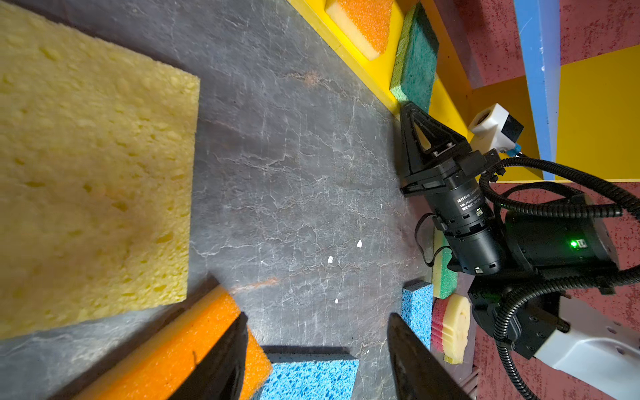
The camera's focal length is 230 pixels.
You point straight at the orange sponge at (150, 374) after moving 8.5cm left and 3.9cm down.
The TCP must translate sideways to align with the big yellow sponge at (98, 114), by 9.8cm left.
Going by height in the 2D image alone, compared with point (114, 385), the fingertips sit higher.
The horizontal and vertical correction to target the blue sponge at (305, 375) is 0.9cm left and 12.5cm down.
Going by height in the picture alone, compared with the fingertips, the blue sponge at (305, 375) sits lower.
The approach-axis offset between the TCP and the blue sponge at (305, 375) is 4.7cm.
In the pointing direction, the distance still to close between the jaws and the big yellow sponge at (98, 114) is 4.7cm.
